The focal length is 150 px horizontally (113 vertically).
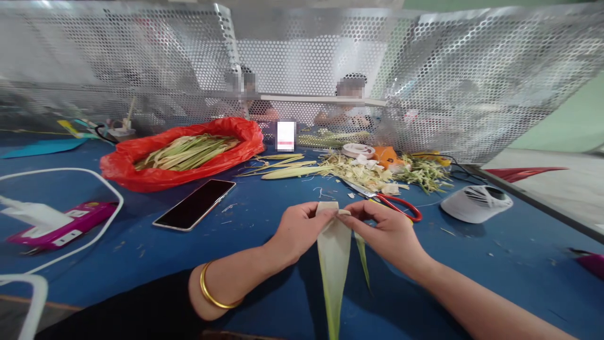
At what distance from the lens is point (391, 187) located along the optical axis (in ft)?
1.283

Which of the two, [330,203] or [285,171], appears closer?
[330,203]

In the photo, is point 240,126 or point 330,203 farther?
point 240,126

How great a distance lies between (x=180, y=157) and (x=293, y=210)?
0.374 metres

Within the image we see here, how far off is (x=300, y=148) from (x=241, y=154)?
0.311 metres

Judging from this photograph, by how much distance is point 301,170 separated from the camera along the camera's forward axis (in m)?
0.448

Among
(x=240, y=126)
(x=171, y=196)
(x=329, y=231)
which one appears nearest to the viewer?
(x=329, y=231)

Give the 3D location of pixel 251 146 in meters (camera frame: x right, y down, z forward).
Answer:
(-0.132, -0.087, 0.410)

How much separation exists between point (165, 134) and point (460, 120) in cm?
92.1

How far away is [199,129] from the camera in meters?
0.505

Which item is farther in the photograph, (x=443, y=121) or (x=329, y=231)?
(x=443, y=121)

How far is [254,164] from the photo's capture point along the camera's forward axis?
1.659 ft

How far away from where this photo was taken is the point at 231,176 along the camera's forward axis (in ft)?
1.401

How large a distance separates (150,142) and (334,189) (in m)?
0.521

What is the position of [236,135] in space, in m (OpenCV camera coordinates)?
(-0.219, -0.162, 0.511)

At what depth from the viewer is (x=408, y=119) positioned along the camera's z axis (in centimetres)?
49.8

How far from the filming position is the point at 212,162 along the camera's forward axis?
1.250 feet

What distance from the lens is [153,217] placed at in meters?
0.292

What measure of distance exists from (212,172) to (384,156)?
50.4 centimetres

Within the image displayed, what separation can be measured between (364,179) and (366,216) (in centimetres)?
20.5

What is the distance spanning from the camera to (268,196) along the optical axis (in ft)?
1.192

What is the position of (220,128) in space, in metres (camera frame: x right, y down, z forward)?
(-0.283, -0.200, 0.529)

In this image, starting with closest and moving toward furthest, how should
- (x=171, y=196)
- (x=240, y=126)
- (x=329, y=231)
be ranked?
(x=329, y=231) < (x=171, y=196) < (x=240, y=126)
